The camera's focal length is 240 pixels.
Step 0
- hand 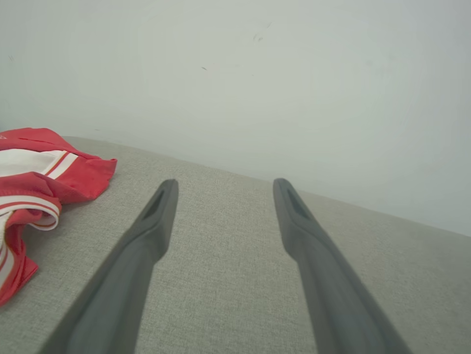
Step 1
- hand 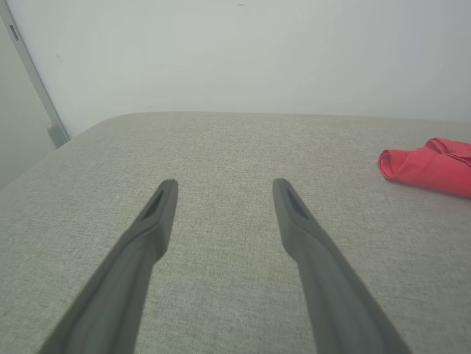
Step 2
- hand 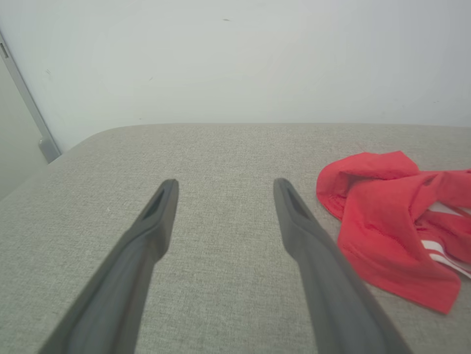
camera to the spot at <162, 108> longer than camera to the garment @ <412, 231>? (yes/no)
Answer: Yes.
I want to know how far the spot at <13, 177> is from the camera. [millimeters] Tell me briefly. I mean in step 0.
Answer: 213mm from the camera.
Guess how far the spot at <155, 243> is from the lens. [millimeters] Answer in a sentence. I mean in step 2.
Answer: It's 78mm away.
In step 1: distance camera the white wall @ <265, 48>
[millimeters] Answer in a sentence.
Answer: It's about 534mm away.
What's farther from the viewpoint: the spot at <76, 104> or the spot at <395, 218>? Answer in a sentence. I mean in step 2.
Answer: It's the spot at <76, 104>.
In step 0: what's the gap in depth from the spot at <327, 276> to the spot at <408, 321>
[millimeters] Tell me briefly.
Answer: Roughly 202mm.
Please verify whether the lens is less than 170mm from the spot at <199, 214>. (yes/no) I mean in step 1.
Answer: No.
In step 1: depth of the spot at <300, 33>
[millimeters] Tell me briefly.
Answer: Approximately 501mm.
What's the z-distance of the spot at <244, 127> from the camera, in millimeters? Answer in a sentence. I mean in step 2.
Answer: That's 433mm.
